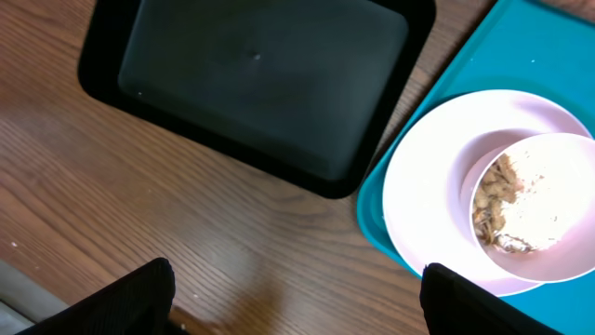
The hand-frame displacement from the fingertips to the teal tray seen at column 527, row 52 is 20.3 centimeters to the right, 4.8 centimeters up and 21.3 centimeters forward.
The forward distance from the fingertips along the approach axis to the pale plate seen at column 486, row 119 is 18.8 centimeters.
The sideways correction needed to align the end effector with the bowl seen at column 554, row 156 is 22.5 centimeters to the right.
